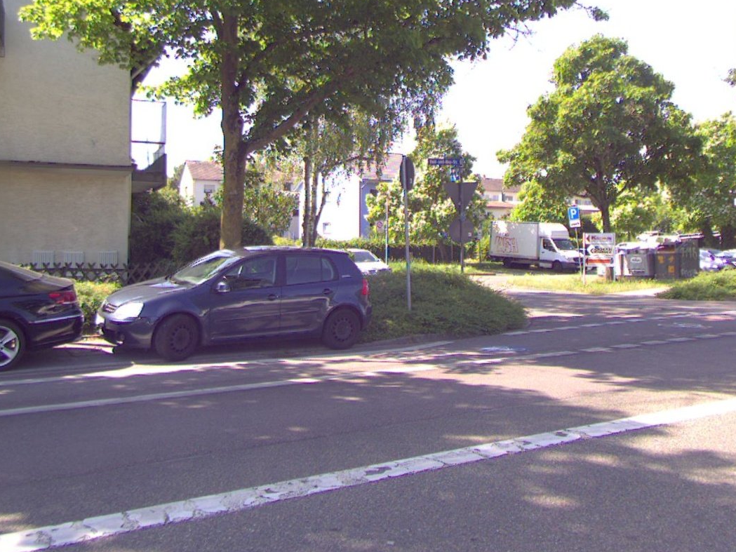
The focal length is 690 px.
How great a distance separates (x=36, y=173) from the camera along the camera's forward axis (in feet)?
55.7

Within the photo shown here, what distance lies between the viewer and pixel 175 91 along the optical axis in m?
15.2

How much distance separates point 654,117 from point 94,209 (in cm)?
2196

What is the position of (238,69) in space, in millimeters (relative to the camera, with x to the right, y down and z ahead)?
(-2512, -3863, 13115)

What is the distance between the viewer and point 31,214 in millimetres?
16987

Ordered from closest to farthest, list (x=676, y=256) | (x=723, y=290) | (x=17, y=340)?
(x=17, y=340), (x=723, y=290), (x=676, y=256)

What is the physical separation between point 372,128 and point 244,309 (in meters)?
11.7

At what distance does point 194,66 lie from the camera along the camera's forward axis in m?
13.5

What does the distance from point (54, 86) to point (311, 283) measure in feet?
35.9

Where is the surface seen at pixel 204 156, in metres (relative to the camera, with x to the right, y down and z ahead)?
(-3.41, -2.38, 14.10)

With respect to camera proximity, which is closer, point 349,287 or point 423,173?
point 349,287

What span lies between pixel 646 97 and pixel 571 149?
10.7 ft

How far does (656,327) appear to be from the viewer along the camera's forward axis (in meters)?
12.5

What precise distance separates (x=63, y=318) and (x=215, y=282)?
1995 mm

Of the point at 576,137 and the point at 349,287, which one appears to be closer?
the point at 349,287

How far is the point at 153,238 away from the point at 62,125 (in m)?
3.65

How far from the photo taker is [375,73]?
11197mm

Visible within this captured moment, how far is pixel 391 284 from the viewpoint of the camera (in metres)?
13.8

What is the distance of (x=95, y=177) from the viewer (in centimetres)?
1760

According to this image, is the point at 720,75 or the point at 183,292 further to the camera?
the point at 720,75

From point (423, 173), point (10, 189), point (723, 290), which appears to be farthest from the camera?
point (423, 173)

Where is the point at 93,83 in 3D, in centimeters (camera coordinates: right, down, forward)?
(-719, -484, 1744)

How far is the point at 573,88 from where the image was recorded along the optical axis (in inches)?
1031
